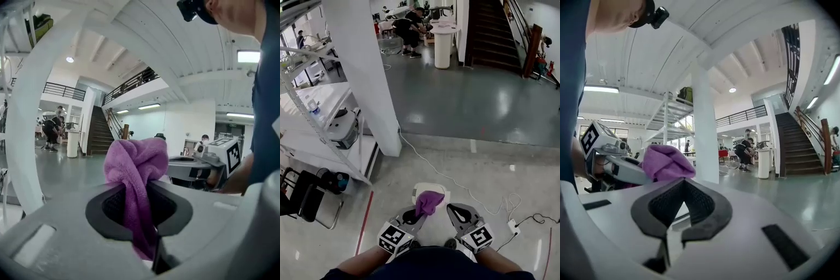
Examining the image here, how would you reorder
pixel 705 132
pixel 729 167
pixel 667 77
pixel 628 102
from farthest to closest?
pixel 729 167
pixel 628 102
pixel 667 77
pixel 705 132

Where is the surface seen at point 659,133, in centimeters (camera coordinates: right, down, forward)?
(-60.7, -9.5, 114.1)

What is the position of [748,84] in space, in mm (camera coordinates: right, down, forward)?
(3866, -4241, 5345)

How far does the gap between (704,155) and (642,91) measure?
246.5 centimetres

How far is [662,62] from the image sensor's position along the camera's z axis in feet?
3.908

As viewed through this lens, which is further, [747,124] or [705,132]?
[747,124]

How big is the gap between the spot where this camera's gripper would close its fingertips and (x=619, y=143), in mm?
186

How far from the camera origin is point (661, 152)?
0.461 ft

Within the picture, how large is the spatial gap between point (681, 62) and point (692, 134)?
4.945ft

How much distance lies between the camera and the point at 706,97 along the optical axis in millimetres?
1165

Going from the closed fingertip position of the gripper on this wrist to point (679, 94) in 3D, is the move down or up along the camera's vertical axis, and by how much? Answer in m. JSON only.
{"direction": "up", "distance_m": 0.779}

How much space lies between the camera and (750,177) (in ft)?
6.918

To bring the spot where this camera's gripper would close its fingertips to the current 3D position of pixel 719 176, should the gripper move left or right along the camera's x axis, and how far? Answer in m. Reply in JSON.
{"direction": "right", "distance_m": 0.655}

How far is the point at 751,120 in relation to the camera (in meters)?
5.578

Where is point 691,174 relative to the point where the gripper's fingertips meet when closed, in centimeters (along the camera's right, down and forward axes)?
(0.8, 1.7, 5.2)

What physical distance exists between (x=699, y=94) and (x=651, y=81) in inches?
59.40

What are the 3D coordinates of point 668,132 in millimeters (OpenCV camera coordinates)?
(-494, -128, 1262)

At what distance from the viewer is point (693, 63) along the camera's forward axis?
127.0cm

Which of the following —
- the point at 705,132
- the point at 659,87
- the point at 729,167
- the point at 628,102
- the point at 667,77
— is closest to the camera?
the point at 705,132

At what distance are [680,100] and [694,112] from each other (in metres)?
0.293

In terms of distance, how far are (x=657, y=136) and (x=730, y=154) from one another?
14.607 feet

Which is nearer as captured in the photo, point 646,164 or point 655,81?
point 646,164

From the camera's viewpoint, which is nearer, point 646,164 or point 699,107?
point 646,164

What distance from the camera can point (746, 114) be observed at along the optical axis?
18.966 ft

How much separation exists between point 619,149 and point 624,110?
4.113 m

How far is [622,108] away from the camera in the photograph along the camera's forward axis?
2.471m
